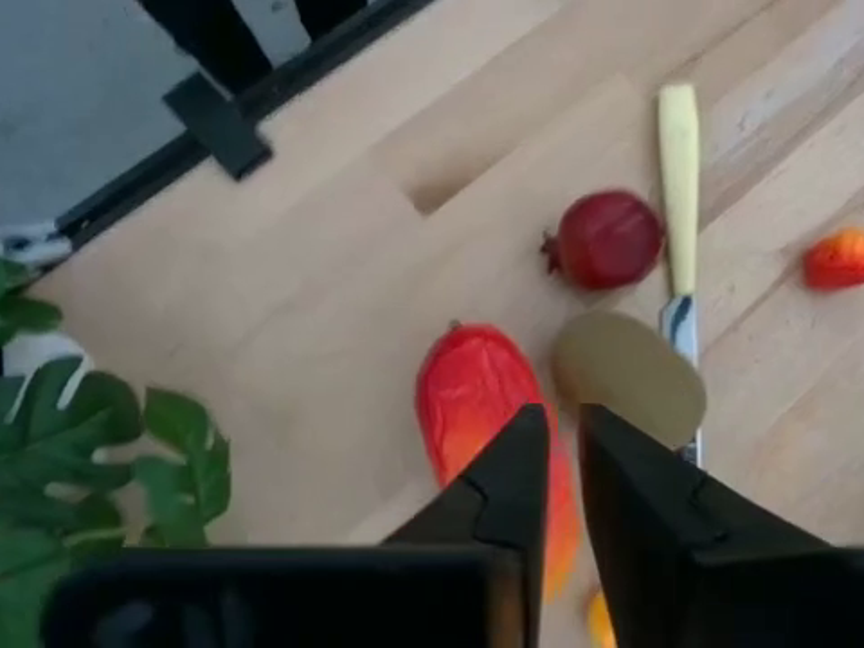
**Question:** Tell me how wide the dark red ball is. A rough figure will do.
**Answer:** Around 6 centimeters, I'd say.

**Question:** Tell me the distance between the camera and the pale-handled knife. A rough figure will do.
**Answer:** About 28 centimeters.

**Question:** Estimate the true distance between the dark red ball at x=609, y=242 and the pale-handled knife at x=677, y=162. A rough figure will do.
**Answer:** Somewhere around 7 centimeters.

